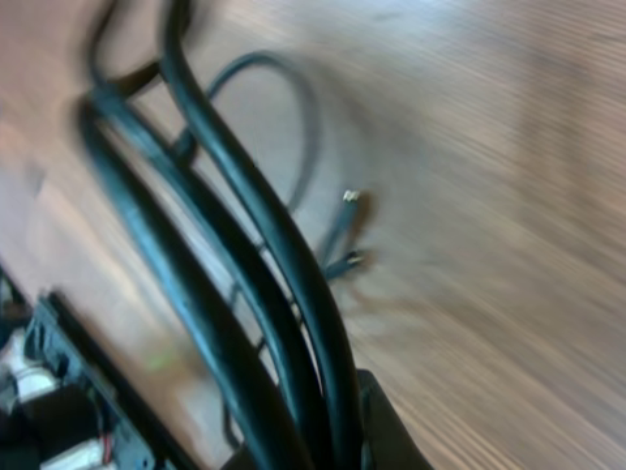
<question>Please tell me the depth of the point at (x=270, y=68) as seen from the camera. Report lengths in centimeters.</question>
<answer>Approx. 28.2 centimeters</answer>
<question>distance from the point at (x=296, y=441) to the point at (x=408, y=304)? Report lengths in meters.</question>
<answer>Approx. 0.193 meters</answer>
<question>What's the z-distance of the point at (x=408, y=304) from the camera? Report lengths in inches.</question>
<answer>Approx. 9.7 inches</answer>
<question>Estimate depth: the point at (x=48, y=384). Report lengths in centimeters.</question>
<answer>Approx. 45.4 centimeters</answer>
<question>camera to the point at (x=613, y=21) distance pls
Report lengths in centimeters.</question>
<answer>Approx. 17.4 centimeters</answer>
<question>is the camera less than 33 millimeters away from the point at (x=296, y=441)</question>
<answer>Nope</answer>
